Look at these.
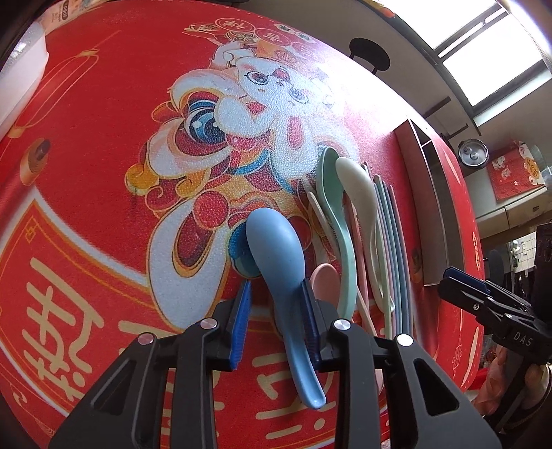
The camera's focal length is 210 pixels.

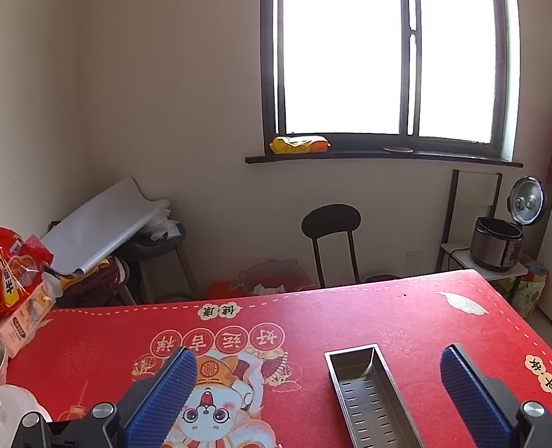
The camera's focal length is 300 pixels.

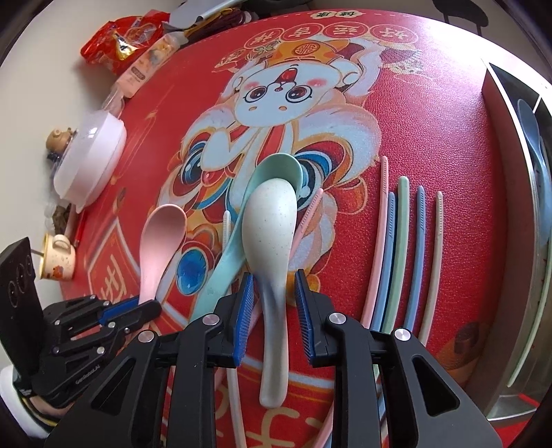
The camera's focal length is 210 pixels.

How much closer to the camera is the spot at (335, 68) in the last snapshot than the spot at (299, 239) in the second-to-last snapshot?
1267 mm.
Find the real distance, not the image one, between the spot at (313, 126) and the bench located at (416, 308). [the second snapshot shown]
About 1033 mm.
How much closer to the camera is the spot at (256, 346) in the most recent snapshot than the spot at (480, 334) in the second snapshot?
371 mm.
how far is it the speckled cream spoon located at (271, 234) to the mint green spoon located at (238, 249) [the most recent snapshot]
About 31 mm.
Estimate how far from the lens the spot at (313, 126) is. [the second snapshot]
About 1385 mm.
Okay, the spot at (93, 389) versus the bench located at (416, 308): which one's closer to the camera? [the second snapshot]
The spot at (93, 389).
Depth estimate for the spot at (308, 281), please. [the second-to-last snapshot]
About 1442 mm.
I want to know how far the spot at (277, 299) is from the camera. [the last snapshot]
About 115 mm.
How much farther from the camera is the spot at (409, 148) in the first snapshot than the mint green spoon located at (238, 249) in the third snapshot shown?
138 mm.
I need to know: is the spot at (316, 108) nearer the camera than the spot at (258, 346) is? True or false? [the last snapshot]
False.
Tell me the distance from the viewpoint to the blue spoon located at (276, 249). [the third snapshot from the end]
About 123 mm.
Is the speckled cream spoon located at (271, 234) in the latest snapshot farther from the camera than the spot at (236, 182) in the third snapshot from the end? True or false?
False.
